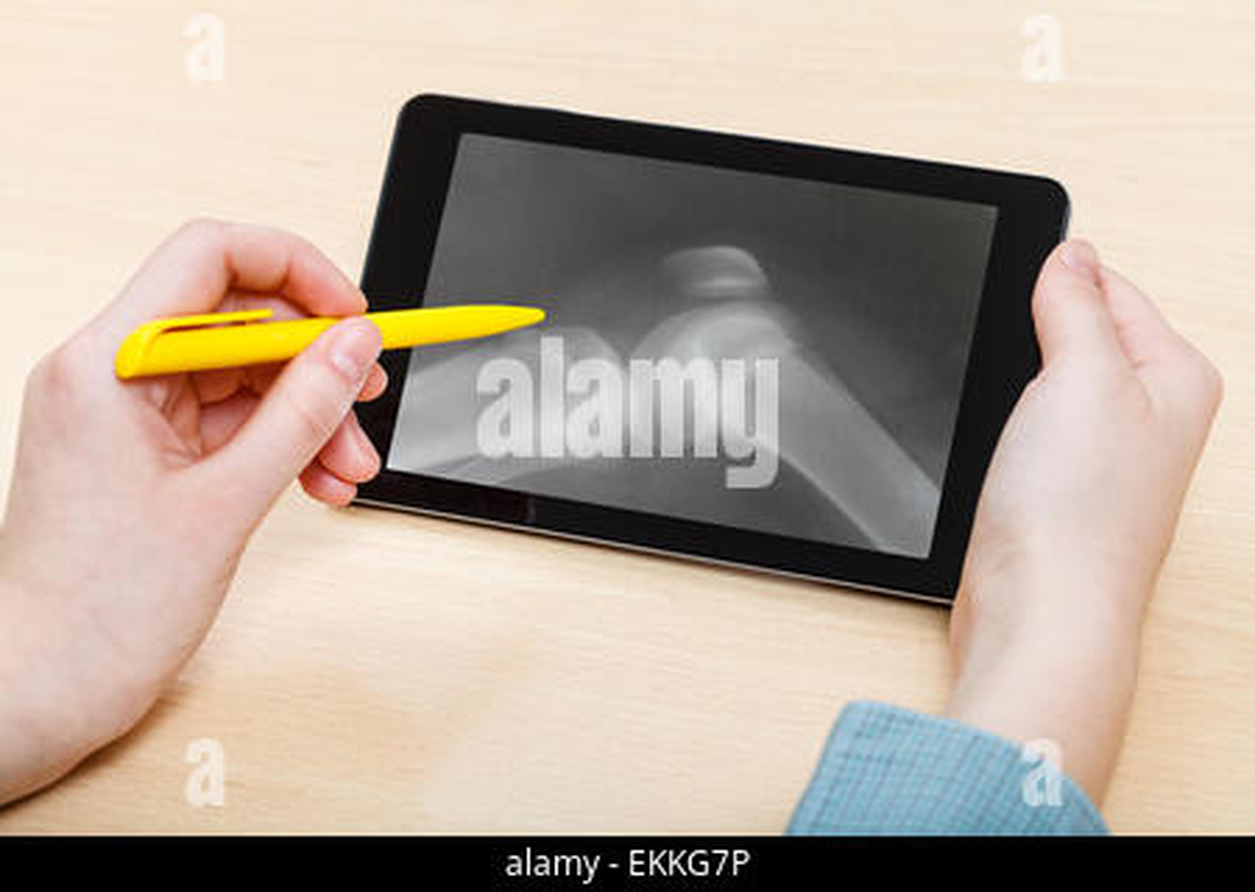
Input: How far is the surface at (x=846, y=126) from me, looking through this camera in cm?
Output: 66.0
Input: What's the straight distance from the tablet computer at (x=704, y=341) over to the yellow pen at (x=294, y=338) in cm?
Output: 11.9
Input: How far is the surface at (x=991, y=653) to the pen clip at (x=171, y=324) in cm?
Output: 23.9
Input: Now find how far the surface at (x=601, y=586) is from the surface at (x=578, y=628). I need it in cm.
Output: 1.4
